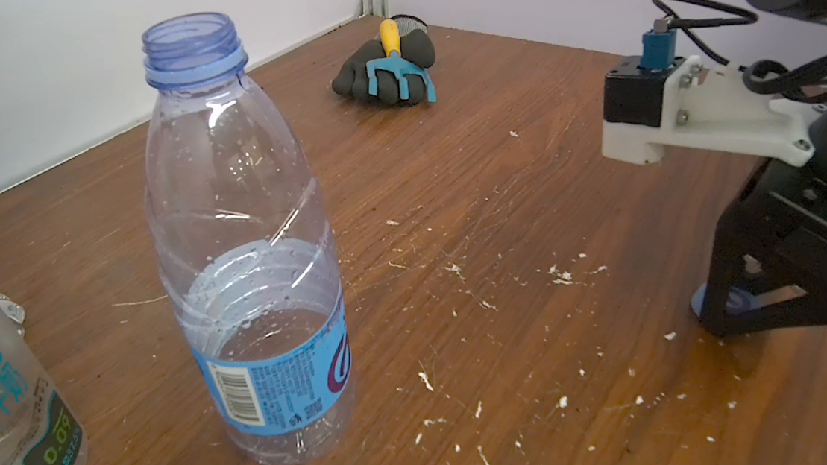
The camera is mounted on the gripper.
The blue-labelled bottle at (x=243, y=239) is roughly 63 mm across.
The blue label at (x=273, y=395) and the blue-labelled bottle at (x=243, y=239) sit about 72 mm from each other.
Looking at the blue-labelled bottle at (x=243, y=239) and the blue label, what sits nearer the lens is the blue-labelled bottle.
